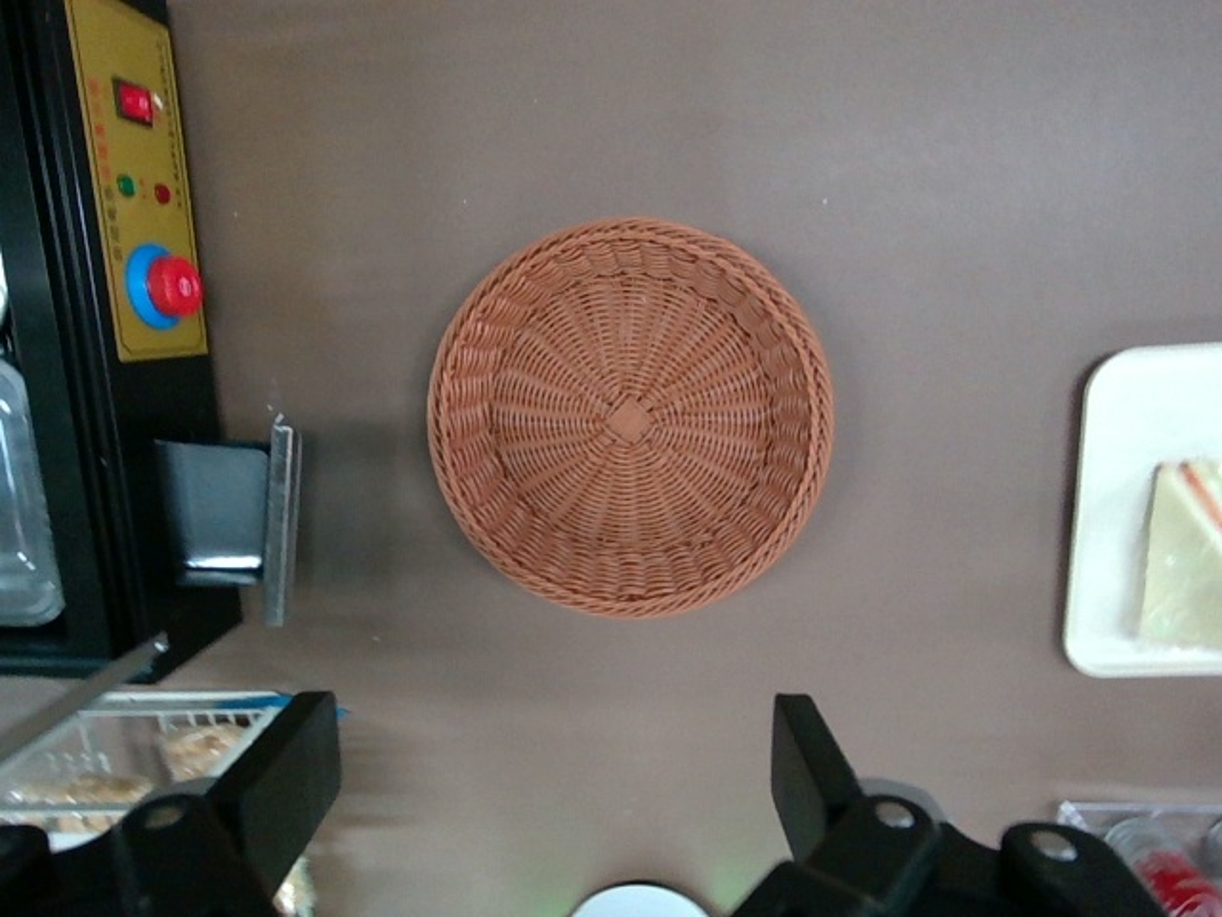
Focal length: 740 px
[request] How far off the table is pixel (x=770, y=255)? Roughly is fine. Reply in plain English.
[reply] It's 0 millimetres up.
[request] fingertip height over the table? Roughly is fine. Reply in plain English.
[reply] The drop is 435 millimetres.
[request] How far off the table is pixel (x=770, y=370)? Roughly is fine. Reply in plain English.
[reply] Its height is 22 millimetres.
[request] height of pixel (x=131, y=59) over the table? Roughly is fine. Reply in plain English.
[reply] Its height is 59 millimetres.
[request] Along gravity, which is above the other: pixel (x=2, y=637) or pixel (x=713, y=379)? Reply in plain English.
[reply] It's pixel (x=2, y=637).
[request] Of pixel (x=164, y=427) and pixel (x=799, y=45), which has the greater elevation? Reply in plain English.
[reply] It's pixel (x=164, y=427).
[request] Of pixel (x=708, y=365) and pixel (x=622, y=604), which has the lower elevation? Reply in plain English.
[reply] It's pixel (x=708, y=365).
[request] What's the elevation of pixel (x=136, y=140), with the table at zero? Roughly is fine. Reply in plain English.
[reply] It's 68 millimetres up.
